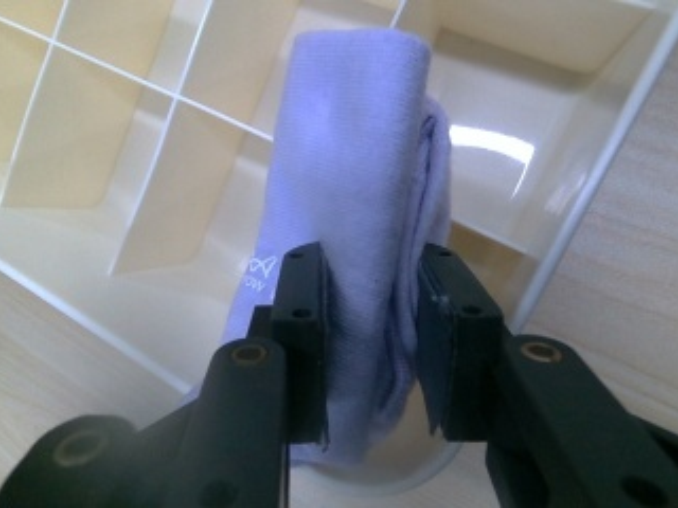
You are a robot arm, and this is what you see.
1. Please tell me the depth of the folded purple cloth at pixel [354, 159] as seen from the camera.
Around 9.0 cm
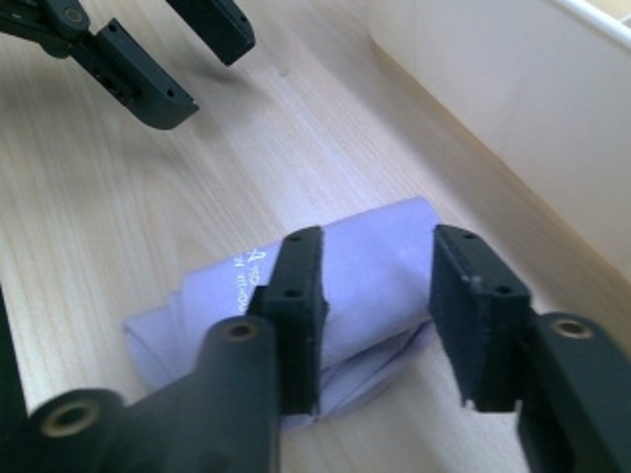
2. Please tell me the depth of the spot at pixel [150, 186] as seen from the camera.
Around 19.2 cm
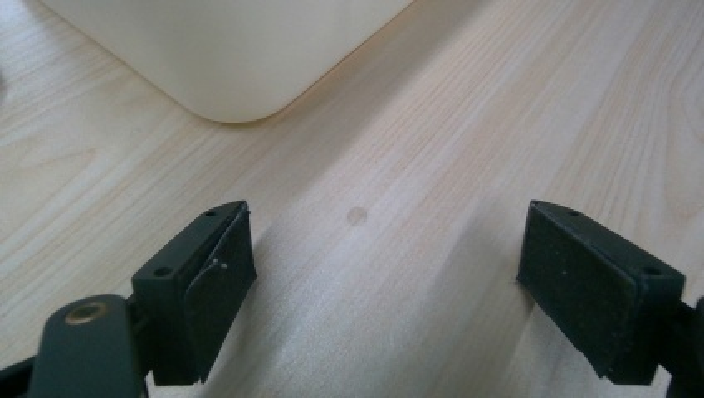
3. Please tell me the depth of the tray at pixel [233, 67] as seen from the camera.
Around 10.5 cm
